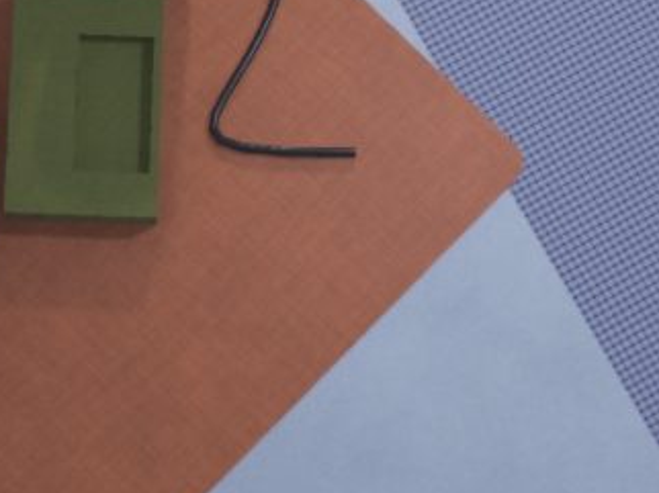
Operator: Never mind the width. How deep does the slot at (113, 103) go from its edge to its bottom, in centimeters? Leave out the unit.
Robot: 1.2
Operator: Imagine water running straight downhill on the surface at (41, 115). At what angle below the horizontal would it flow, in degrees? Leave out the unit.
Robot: 0
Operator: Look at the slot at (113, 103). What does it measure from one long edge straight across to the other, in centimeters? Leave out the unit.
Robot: 4.9
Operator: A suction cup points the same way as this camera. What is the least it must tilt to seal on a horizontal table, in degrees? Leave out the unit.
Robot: 11
